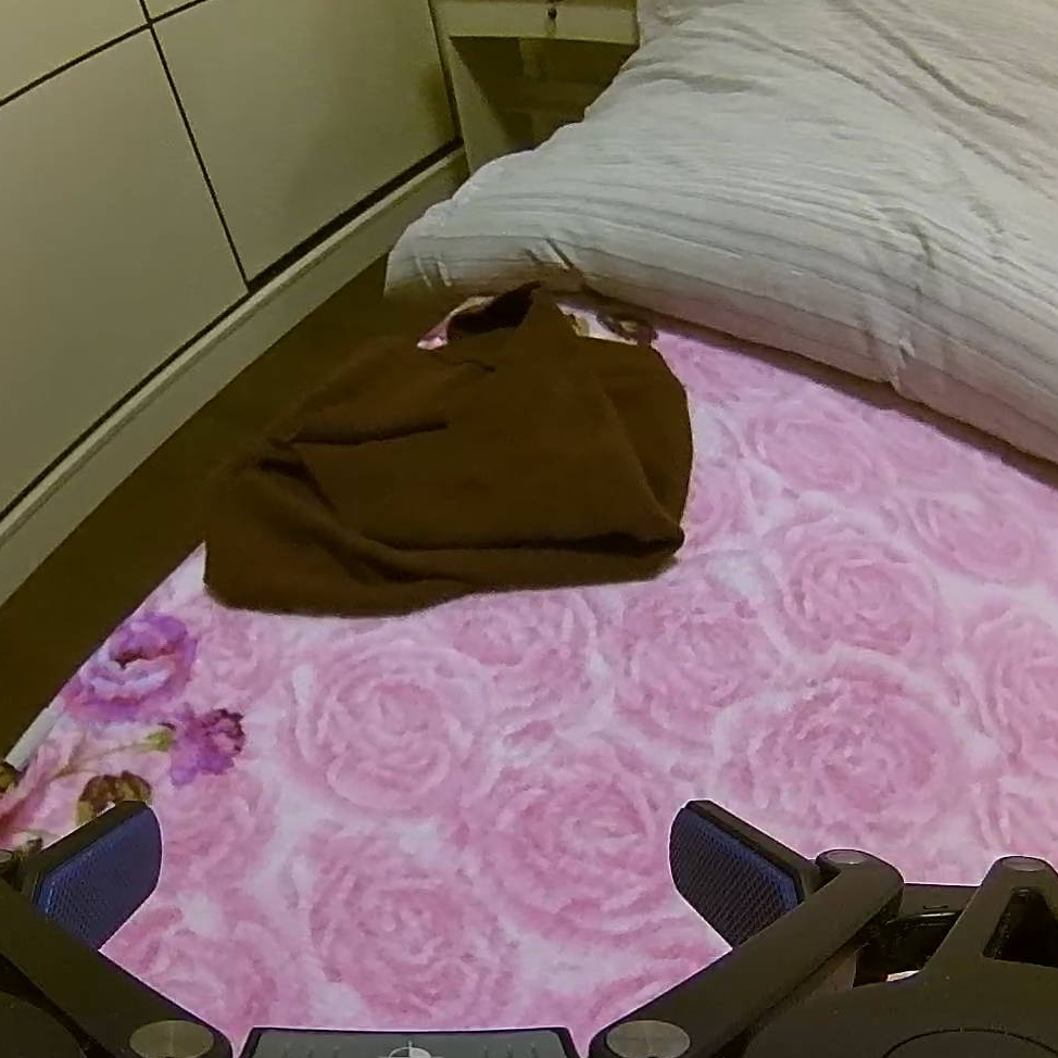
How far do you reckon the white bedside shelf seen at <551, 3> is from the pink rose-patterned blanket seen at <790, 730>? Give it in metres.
1.378 m
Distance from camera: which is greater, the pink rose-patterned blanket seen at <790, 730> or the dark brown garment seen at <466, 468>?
the dark brown garment
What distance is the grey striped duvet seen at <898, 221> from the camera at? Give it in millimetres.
496 mm
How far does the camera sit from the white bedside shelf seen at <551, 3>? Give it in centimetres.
115.4 cm
